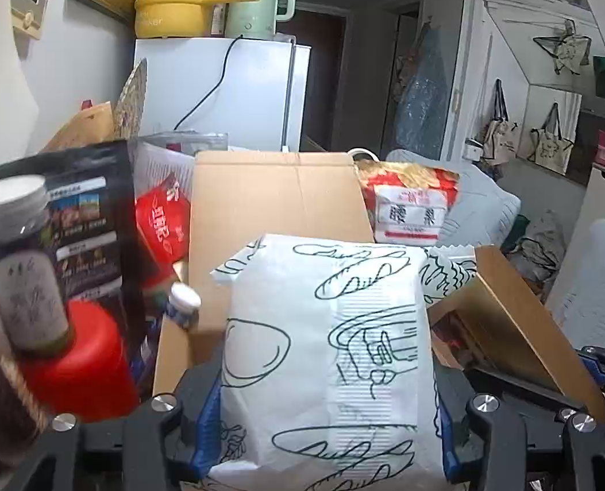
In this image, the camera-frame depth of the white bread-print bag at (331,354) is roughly 0.077m.
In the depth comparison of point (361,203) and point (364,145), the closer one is point (361,203).
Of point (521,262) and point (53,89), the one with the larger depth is point (521,262).
